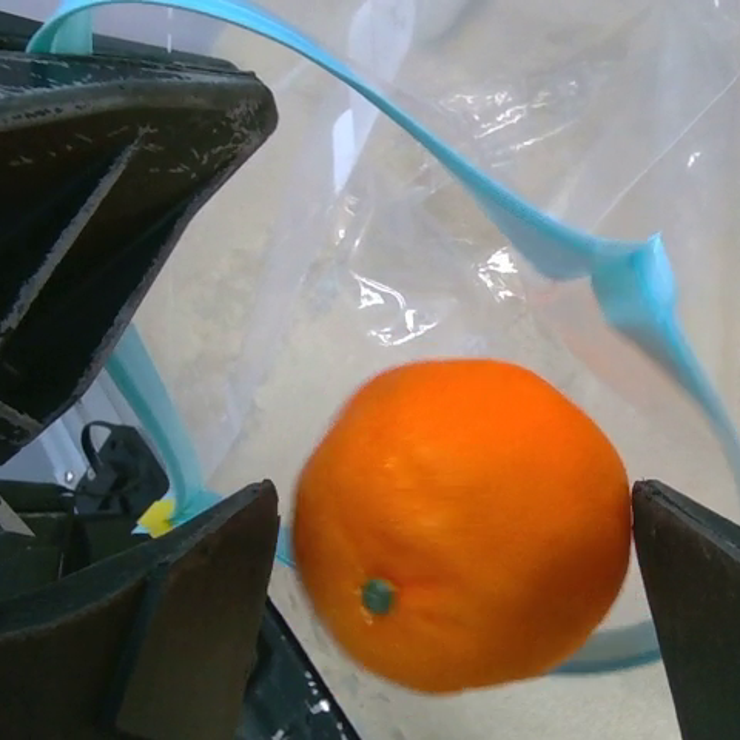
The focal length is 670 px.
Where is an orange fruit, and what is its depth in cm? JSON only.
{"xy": [461, 528], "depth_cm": 11.8}
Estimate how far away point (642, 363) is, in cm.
28.5
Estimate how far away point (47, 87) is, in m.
0.10
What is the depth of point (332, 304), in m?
0.38
